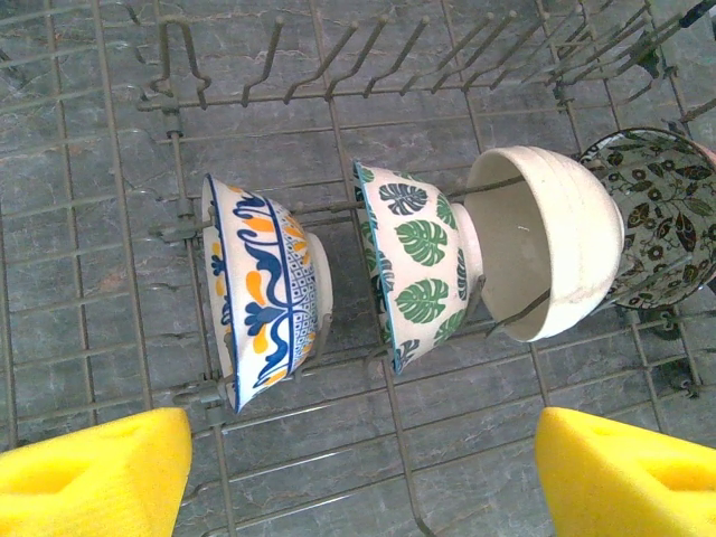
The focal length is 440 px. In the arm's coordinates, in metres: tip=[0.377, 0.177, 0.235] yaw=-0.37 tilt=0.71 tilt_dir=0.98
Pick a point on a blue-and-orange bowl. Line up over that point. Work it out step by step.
Blue-and-orange bowl: at (263, 293)
Spot straight below the gripper: (306, 387)
Gap right in the picture ≈ -0.027 m
Gap up in the picture ≈ 0.044 m
Picture right, in the arm's axes = (cos(yaw), sin(yaw)) = (cos(-0.37), sin(-0.37)) = (0.932, -0.362)
Picture up, in the arm's axes = (-sin(yaw), cos(yaw)) = (0.362, 0.932)
Move = gap right * picture right + gap up * picture up = -0.027 * (0.932, -0.362) + 0.044 * (0.362, 0.932) = (-0.009, 0.051) m
Target = tip + move = (0.377, 0.177) + (-0.009, 0.051) = (0.368, 0.228) m
Length of the move = sqrt((-0.009)^2 + 0.051^2) = 0.052 m
Lined up to begin with (within 0.02 m)? 0.052 >= 0.02, so no
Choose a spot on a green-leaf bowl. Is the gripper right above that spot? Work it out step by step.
Green-leaf bowl: at (420, 263)
Spot straight below the gripper: (306, 387)
Gap right in the picture ≈ 0.043 m
Gap up in the picture ≈ 0.060 m
Picture right, in the arm's axes = (cos(yaw), sin(yaw)) = (cos(-0.37), sin(-0.37)) = (0.932, -0.362)
Picture up, in the arm's axes = (-sin(yaw), cos(yaw)) = (0.362, 0.932)
Move = gap right * picture right + gap up * picture up = 0.043 * (0.932, -0.362) + 0.060 * (0.362, 0.932) = (0.062, 0.040) m
Target = tip + move = (0.377, 0.177) + (0.062, 0.040) = (0.439, 0.217) m
Length of the move = sqrt(0.062^2 + 0.040^2) = 0.074 m
Lined up (within 0.02 m)? 0.074 >= 0.02, so no
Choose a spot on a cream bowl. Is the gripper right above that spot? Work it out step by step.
Cream bowl: at (554, 241)
Spot straight below the gripper: (306, 387)
Gap right in the picture ≈ 0.108 m
Gap up in the picture ≈ 0.072 m
Picture right, in the arm's axes = (cos(yaw), sin(yaw)) = (cos(-0.37), sin(-0.37)) = (0.932, -0.362)
Picture up, in the arm's axes = (-sin(yaw), cos(yaw)) = (0.362, 0.932)
Move = gap right * picture right + gap up * picture up = 0.108 * (0.932, -0.362) + 0.072 * (0.362, 0.932) = (0.127, 0.028) m
Target = tip + move = (0.377, 0.177) + (0.127, 0.028) = (0.504, 0.205) m
Length of the move = sqrt(0.127^2 + 0.028^2) = 0.130 m
Lined up (within 0.02 m)? 0.130 >= 0.02, so no
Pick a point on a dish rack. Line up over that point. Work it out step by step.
Dish rack: at (168, 134)
Spot straight below the gripper: (306, 387)
Gap right in the picture ≈ -0.097 m
Gap up in the picture ≈ 0.162 m
Picture right, in the arm's axes = (cos(yaw), sin(yaw)) = (cos(-0.37), sin(-0.37)) = (0.932, -0.362)
Picture up, in the arm's axes = (-sin(yaw), cos(yaw)) = (0.362, 0.932)
Move = gap right * picture right + gap up * picture up = -0.097 * (0.932, -0.362) + 0.162 * (0.362, 0.932) = (-0.032, 0.186) m
Target = tip + move = (0.377, 0.177) + (-0.032, 0.186) = (0.345, 0.363) m
Length of the move = sqrt((-0.032)^2 + 0.186^2) = 0.189 m
Lined up to begin with (within 0.02 m)? 0.189 >= 0.02, so no
